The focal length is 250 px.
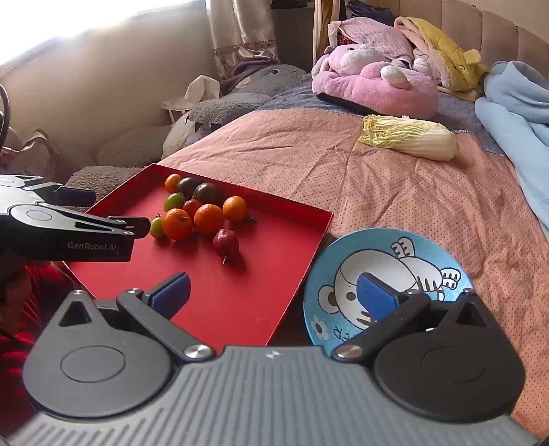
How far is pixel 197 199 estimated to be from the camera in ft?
1.16

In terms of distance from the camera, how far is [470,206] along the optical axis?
0.33 meters

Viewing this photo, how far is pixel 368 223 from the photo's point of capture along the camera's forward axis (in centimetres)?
33.6

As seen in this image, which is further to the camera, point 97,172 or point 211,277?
point 97,172

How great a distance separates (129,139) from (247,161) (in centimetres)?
85.5

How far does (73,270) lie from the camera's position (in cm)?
27.7

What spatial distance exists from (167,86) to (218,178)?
1171 millimetres

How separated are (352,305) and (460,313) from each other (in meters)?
0.20

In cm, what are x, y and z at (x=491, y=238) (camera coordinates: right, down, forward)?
(32.9, 3.6, 28.4)

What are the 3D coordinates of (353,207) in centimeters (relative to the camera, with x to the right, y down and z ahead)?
(11.4, -1.1, 35.9)

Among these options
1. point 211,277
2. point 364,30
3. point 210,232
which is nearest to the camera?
point 211,277

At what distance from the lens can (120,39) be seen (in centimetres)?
89.4

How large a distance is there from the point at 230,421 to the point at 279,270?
0.839 feet

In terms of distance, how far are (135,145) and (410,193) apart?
3.553 ft

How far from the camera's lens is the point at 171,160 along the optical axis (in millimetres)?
490

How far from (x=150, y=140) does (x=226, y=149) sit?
754 mm

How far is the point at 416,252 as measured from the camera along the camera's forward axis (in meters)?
0.28

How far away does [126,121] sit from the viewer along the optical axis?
111.0 cm

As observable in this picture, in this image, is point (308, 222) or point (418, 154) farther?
point (418, 154)

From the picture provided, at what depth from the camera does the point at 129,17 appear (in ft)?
2.84

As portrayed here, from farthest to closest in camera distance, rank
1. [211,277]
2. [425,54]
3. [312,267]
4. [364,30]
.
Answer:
[364,30]
[425,54]
[211,277]
[312,267]

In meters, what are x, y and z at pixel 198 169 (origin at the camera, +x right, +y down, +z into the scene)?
(-0.139, -0.083, 0.453)

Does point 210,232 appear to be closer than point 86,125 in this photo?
Yes
